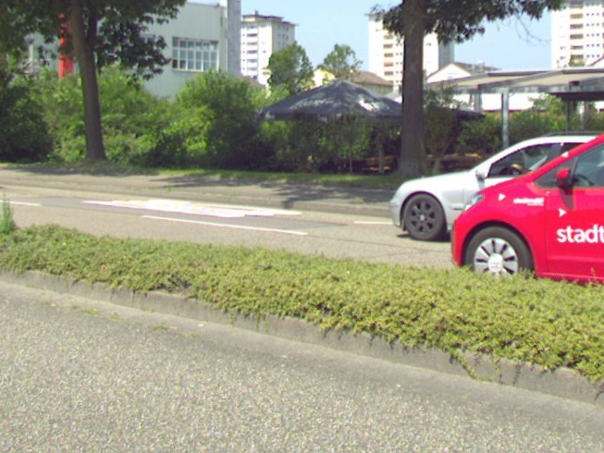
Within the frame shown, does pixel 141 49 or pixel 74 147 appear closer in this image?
pixel 141 49

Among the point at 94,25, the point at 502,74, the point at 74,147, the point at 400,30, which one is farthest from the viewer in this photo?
the point at 74,147

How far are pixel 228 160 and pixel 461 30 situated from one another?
44.1 feet

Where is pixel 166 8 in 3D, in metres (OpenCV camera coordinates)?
(-3.86, -6.02, 25.67)

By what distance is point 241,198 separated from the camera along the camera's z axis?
1892 cm

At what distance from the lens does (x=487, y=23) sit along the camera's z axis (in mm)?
22098

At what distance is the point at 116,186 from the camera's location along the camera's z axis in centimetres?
2247

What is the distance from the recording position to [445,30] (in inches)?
860

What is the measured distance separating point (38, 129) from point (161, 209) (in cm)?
2468

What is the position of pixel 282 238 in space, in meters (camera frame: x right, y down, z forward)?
(-0.25, 0.14, 12.10)

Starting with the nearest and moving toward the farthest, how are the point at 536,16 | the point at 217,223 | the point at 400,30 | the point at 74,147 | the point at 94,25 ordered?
1. the point at 217,223
2. the point at 536,16
3. the point at 400,30
4. the point at 94,25
5. the point at 74,147

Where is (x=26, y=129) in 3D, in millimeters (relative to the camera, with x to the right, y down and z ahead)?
(-12109, -4106, 40109)

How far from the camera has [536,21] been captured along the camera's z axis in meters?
19.8

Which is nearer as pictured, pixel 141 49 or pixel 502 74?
pixel 141 49

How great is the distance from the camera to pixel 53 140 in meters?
45.3

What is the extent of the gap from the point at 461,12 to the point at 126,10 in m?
10.1

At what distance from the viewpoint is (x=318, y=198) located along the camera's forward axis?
1864 centimetres

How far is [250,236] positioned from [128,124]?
3489 centimetres

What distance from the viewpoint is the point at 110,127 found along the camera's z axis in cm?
4459

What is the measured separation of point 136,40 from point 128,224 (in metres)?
16.9

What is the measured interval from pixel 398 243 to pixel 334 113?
15675mm

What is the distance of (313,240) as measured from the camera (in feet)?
38.5
